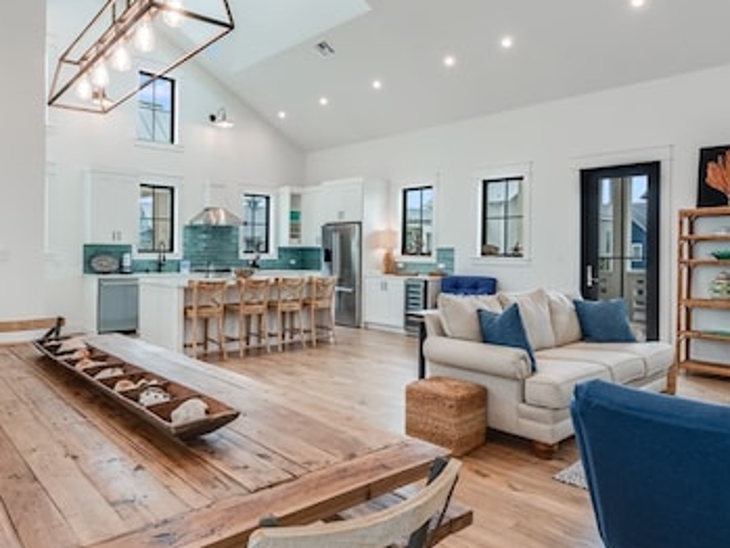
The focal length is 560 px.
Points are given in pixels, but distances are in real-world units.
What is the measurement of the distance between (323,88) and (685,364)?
6052mm

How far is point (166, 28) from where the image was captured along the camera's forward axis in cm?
865

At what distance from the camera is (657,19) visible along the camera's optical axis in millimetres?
5846

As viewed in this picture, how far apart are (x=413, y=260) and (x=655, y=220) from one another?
11.3ft

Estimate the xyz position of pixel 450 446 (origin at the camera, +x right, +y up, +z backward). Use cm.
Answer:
(51, -109, -365)

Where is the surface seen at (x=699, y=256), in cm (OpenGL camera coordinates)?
(353, 21, -643)

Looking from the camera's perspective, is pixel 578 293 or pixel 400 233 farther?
pixel 400 233

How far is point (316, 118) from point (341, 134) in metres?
0.57

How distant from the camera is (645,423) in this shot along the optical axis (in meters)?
2.20

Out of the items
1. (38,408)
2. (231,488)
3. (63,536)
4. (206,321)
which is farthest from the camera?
(206,321)

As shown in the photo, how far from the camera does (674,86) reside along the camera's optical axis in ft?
21.3

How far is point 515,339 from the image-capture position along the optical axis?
376 centimetres

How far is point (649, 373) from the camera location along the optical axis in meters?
4.53

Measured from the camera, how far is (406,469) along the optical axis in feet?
4.81

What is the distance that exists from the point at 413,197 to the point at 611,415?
23.7 feet

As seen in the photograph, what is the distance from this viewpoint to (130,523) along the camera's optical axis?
3.63 feet

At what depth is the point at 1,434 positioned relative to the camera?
1557mm

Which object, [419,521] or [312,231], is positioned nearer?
[419,521]

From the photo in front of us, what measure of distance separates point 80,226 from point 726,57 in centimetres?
820

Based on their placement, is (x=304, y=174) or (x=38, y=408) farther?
(x=304, y=174)

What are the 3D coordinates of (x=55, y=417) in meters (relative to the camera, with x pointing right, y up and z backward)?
(-1.02, -0.47, -1.73)

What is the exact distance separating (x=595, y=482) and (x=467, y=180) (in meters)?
6.35

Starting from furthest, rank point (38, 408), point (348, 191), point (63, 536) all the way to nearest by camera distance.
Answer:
point (348, 191) > point (38, 408) > point (63, 536)
